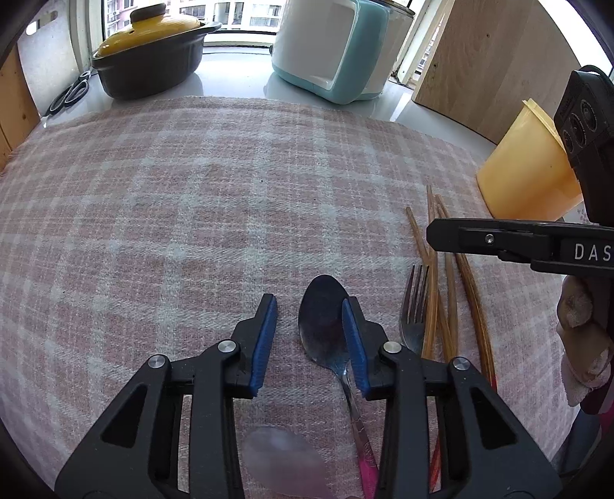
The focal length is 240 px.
- camera-to-point at (x=341, y=369) distance: 5 inches.
- viewer distance to the point at (x=387, y=322): 5 inches.
- d(the point at (x=341, y=369), the point at (x=426, y=255)): 4 inches.
- depth at the point at (x=388, y=247): 6 inches.
- camera-to-point at (x=426, y=255) distance: 7 inches.
- the point at (x=325, y=355) z-depth: 5 inches.
